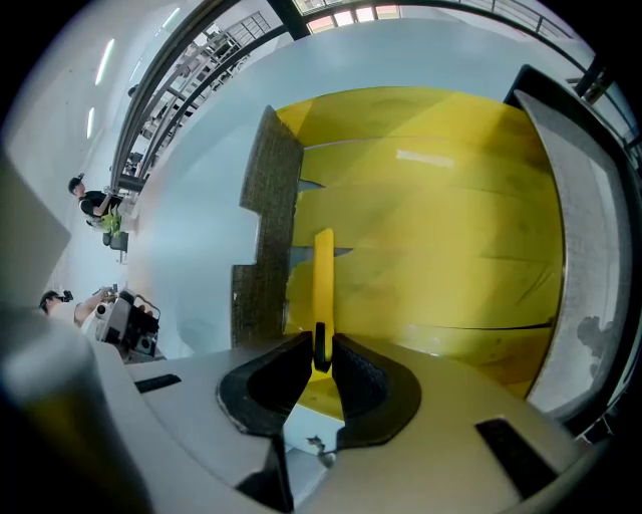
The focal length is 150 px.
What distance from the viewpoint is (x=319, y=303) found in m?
0.118

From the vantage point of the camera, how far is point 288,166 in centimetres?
10.8

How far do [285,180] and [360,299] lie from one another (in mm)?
105

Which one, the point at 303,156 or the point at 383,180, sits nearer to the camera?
the point at 383,180

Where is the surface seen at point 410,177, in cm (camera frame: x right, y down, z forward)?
(6.3, -5.7, 9.2)

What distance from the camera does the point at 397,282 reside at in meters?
0.094

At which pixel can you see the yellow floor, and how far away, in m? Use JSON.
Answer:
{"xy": [452, 242], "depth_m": 0.081}

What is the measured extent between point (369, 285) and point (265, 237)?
0.078 meters

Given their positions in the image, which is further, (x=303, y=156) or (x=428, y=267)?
(x=303, y=156)

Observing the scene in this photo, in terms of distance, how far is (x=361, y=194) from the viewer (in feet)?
0.342

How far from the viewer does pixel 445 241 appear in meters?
0.083

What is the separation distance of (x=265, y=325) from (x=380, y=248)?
9.9 centimetres

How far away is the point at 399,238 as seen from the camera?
0.310ft

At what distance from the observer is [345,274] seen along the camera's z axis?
10.6cm

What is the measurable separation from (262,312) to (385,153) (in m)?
0.149

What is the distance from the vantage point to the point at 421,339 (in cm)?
8.5

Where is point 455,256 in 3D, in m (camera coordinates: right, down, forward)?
(0.087, -0.001, 0.081)
